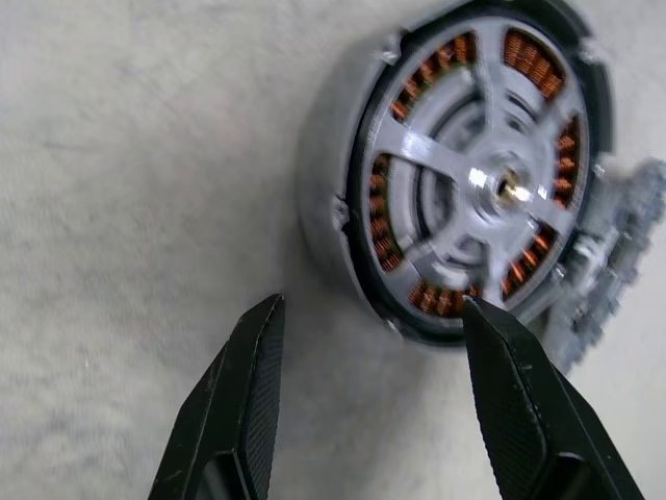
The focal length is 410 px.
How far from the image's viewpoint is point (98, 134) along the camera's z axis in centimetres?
7.4

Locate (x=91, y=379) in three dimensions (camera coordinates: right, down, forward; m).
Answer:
(-0.049, 0.027, 0.084)

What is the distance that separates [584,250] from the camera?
0.131m

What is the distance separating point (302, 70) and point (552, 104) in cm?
6.8

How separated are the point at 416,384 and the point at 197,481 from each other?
0.300 ft

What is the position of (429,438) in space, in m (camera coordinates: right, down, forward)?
(0.035, 0.066, 0.143)

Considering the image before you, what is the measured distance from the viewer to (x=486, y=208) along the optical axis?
10.3 centimetres

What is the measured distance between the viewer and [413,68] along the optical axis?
88 mm

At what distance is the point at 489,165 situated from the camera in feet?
0.331

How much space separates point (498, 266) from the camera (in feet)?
0.368

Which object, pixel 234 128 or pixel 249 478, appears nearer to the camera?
pixel 249 478

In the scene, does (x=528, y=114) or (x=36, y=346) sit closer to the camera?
(x=36, y=346)

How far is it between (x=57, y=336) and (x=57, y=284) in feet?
0.035

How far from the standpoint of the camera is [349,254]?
3.58 inches

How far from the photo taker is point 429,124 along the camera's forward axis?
9.5 cm

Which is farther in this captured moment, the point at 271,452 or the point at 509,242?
the point at 509,242

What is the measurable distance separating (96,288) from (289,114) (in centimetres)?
5.4
